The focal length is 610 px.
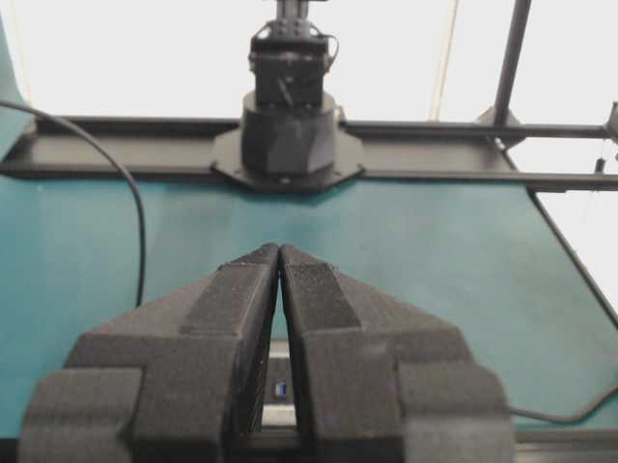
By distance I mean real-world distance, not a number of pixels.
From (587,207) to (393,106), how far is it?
1.846 feet

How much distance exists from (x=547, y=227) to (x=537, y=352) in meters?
0.22

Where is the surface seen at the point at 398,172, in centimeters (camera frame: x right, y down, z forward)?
(12.9, -7.3, 79.6)

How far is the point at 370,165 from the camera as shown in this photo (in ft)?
2.69

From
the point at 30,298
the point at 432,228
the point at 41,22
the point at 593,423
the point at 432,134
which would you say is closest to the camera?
the point at 593,423

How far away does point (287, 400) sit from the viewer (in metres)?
0.39

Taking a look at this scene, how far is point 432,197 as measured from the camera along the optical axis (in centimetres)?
75.5

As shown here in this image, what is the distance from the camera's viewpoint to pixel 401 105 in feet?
4.06

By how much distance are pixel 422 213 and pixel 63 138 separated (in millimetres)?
515

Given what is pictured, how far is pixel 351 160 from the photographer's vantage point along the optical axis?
0.81 m

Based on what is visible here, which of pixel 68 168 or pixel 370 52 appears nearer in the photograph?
pixel 68 168

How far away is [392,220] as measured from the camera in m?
0.70

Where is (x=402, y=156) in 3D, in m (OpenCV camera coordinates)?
(0.143, -0.099, 0.847)

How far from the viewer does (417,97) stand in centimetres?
123.2

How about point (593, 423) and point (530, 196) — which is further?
point (530, 196)

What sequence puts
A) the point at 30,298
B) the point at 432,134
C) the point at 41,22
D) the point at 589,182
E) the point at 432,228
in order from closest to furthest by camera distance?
the point at 30,298, the point at 432,228, the point at 589,182, the point at 432,134, the point at 41,22

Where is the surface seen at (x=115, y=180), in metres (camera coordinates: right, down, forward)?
(-0.229, -0.059, 0.768)

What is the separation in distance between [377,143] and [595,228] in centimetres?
31.5

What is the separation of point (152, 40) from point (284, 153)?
20.36 inches

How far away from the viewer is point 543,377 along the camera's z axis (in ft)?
1.64

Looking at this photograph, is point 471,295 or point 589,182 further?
point 589,182

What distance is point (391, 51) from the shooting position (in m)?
1.17

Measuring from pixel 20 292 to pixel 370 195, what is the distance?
404mm
